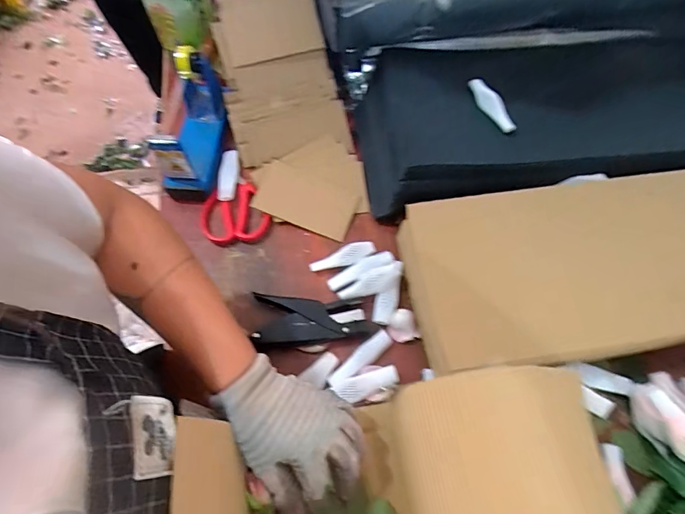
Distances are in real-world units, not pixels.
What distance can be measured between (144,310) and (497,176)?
17.34 inches

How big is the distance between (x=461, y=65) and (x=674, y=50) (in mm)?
330

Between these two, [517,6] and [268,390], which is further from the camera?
[517,6]

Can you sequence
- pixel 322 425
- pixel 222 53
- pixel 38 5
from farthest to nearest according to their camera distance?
pixel 38 5, pixel 222 53, pixel 322 425

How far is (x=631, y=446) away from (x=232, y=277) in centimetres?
51.9

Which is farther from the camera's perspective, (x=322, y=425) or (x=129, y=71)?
(x=129, y=71)

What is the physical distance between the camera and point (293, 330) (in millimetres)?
487

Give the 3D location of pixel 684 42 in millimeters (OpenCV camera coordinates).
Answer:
(524, -328, 608)

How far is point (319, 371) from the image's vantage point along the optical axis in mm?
481

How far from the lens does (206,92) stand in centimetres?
62.8

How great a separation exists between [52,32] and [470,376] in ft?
8.192

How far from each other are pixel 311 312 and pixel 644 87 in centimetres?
55.7

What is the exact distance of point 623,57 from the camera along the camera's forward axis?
57.5 cm

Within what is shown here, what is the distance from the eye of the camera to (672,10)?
586 millimetres

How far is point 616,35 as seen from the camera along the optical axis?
600 millimetres

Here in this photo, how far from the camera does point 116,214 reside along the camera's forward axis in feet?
1.065

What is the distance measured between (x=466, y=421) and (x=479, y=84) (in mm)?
438

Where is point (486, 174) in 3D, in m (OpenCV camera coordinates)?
(0.187, -0.107, 0.515)

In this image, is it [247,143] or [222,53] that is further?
[222,53]

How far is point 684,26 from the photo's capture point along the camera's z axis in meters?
0.599

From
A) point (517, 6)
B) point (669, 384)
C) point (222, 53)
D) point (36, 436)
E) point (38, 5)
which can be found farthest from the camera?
point (38, 5)

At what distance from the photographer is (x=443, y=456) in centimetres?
28.3

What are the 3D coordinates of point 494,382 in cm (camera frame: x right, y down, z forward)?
(11.3, 9.3, 29.4)
